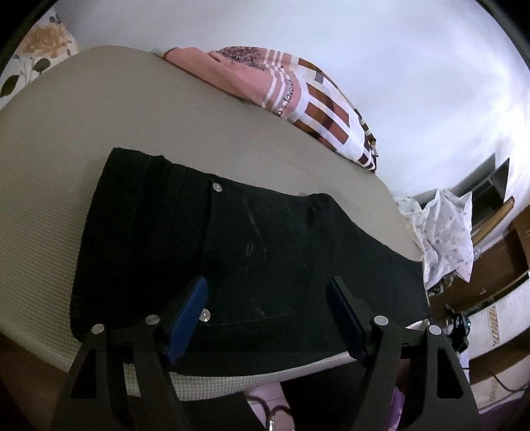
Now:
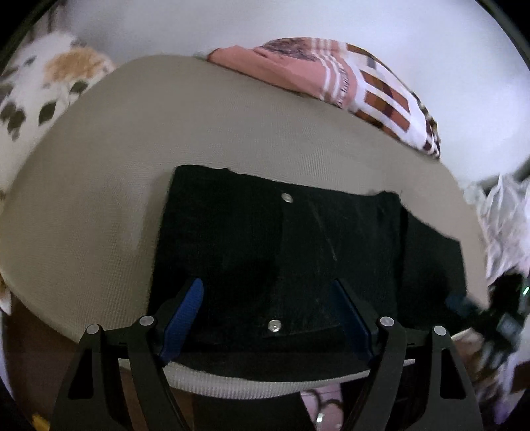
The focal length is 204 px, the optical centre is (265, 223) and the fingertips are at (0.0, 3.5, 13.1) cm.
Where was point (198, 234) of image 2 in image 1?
[126, 218]
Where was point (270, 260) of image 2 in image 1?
[198, 248]
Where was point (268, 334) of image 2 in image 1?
[200, 324]
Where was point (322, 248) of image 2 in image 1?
[252, 241]
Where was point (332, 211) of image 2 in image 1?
[262, 205]
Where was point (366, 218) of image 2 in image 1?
[296, 215]
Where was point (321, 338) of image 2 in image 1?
[255, 329]
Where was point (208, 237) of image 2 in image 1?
[135, 222]
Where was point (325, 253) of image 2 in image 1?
[254, 246]
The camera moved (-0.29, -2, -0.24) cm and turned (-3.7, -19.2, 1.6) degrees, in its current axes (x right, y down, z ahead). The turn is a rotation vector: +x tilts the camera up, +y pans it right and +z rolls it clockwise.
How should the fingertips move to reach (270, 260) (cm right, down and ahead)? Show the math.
Same point in image 1: (198, 248)
Lens distortion: small
Without the rotation = (198, 248) rotated by (3.7, 19.2, -1.6) degrees = (269, 235)
Parallax in y = 235 - 260 = -25 px
Pixels from centre = 235 - 223 = 12 px
Depth = (focal length * move down - pixels from centre * move ahead) / parallax = (204 * (-2) - 12 * (-0.24)) / (-25) = (-408 - (-2.88)) / (-25) = -405.12 / (-25) = 16.2 cm
Right of the camera = (x - centre x) * depth / focal length = (270 - 265) * 16.2 / 204 = 0.4 cm
Down from the camera = (y - centre y) * depth / focal length = (260 - 223) * 16.2 / 204 = 2.9 cm
Offset = (right, down, depth) - fingertips = (0.4, 2.9, 16.2) - (0.0, 3.5, 13.1) = (0.4, -0.6, 3.1) cm
Between the fingers? no
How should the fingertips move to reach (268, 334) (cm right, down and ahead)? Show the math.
Same point in image 1: (200, 324)
Lens distortion: large, but it has little effect on this depth
Without the rotation = (200, 324) rotated by (3.7, 19.2, -1.6) degrees = (274, 305)
Parallax in y = 305 - 334 = -29 px
Pixels from centre = 305 - 223 = 82 px
Depth = (focal length * move down - pixels from centre * move ahead) / parallax = (204 * (-2) - 82 * (-0.24)) / (-29) = (-408 - (-19.68)) / (-29) = -388.32 / (-29) = 13.4 cm
Right of the camera ≈ 0.2 cm
Down from the camera ≈ 8.1 cm
Offset = (right, down, depth) - fingertips = (0.2, 8.1, 13.4) - (0.0, 3.5, 13.1) = (0.2, 4.6, 0.3) cm
Between the fingers? no
